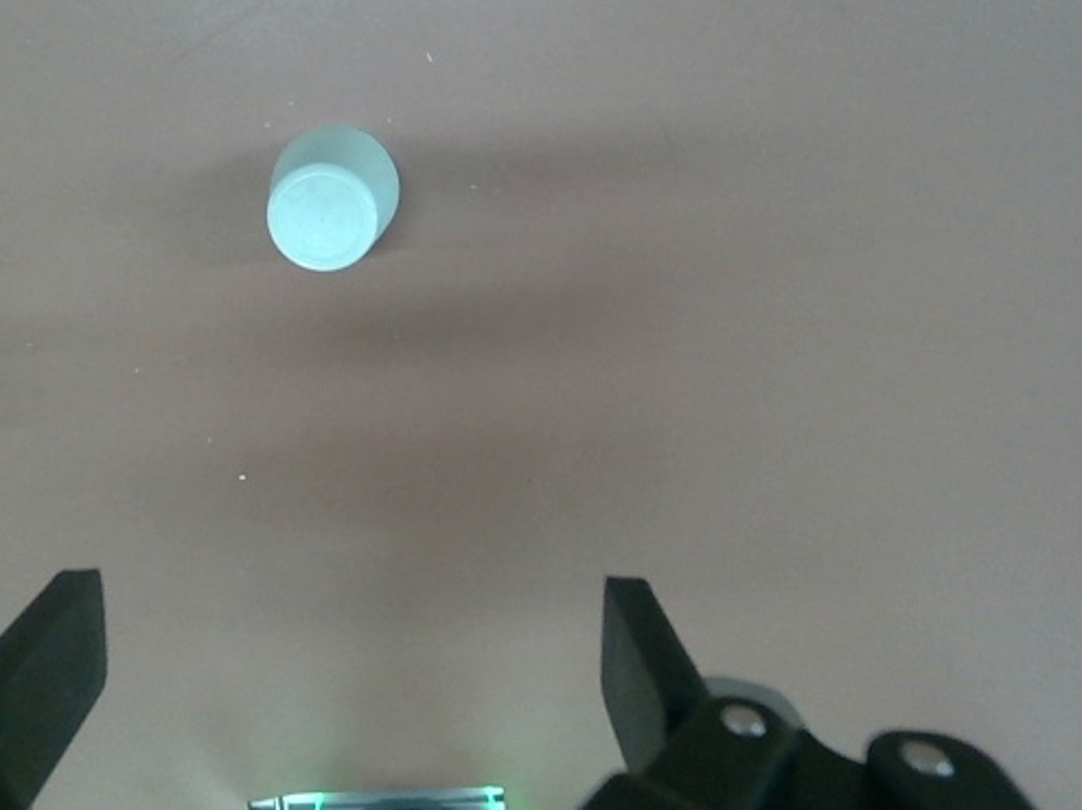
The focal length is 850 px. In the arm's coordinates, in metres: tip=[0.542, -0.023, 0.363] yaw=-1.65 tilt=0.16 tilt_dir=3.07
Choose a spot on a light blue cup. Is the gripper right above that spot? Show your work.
Light blue cup: at (336, 187)
Going straight down, the gripper lands at: (392, 221)
Offset right in the image ≈ -0.026 m
Offset up in the image ≈ 0.035 m
Image right, in the arm's axes = (cos(yaw), sin(yaw)) = (cos(-1.65), sin(-1.65)) = (-0.079, -0.997)
Image up, in the arm's axes = (-sin(yaw), cos(yaw)) = (0.997, -0.079)
Move = offset right × image right + offset up × image up = -0.026 × (-0.079, -0.997) + 0.035 × (0.997, -0.079) = (0.037, 0.023) m
Target = tip + move = (0.542, -0.023) + (0.037, 0.023) = (0.579, 0.000) m
Length of the move = √(0.037² + 0.023²) = 0.044 m
Lined up (within 0.02 m)? 0.044 ≥ 0.02, so no
